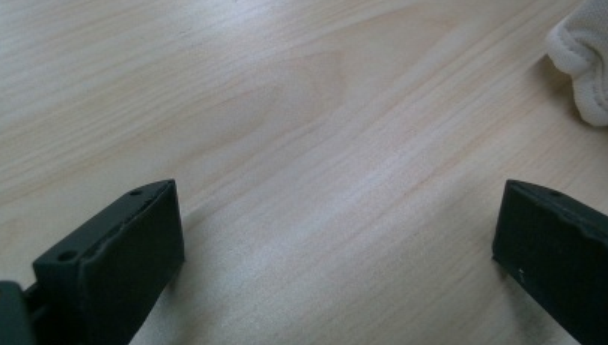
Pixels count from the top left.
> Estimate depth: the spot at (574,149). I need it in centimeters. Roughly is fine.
It's roughly 12 centimeters from the lens.
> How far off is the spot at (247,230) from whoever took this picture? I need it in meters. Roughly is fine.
0.11 meters, roughly.
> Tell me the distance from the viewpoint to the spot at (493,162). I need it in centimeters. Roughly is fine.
I'd estimate 12 centimeters.
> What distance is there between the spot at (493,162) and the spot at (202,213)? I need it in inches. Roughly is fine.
Roughly 4 inches in a straight line.
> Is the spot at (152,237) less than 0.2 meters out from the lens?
yes
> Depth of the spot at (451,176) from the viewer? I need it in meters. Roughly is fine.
The spot at (451,176) sits about 0.12 meters away.
